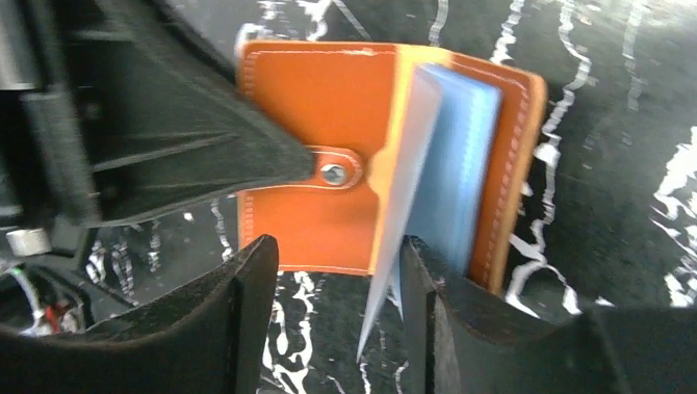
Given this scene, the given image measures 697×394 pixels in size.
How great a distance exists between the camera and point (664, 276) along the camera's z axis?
0.148m

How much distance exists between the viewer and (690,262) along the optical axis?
14.3cm

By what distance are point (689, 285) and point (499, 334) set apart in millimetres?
121

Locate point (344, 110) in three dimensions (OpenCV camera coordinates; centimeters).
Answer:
(-0.1, -3.2, 16.9)

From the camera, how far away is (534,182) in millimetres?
164

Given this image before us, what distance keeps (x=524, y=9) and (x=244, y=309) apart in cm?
13.0

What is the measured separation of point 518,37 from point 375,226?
92mm

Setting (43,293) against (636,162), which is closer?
(636,162)

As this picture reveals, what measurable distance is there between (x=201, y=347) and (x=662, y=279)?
0.490ft

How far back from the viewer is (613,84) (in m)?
0.141

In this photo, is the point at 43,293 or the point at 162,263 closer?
the point at 162,263

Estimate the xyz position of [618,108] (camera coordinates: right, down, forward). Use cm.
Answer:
(8.7, -2.9, 14.2)

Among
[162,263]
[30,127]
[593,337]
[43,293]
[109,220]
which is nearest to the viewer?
[593,337]

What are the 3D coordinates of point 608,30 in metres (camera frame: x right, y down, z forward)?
(0.082, -0.052, 0.138)

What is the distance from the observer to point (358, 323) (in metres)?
0.233

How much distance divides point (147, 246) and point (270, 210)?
0.183m

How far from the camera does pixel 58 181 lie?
13.4cm

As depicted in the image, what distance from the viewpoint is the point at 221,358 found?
0.288ft

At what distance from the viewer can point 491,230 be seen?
14.3cm

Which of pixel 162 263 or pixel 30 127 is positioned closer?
pixel 30 127

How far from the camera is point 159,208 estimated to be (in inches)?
6.18

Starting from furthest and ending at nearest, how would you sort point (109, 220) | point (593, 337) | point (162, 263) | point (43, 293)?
point (43, 293)
point (162, 263)
point (109, 220)
point (593, 337)
